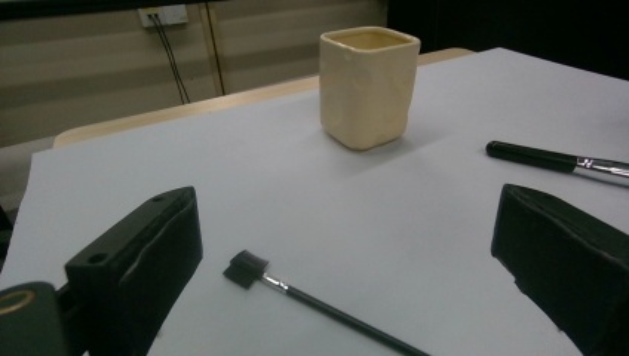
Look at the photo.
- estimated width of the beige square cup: 95mm
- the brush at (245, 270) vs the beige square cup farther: The beige square cup
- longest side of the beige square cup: 135mm
